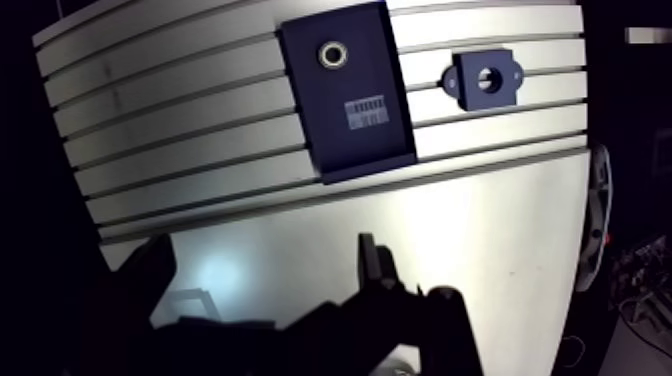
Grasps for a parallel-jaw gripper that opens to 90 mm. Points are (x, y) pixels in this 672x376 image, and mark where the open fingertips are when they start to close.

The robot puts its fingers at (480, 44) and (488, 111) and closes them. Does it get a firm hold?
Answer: Yes

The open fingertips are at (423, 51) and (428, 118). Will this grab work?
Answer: No

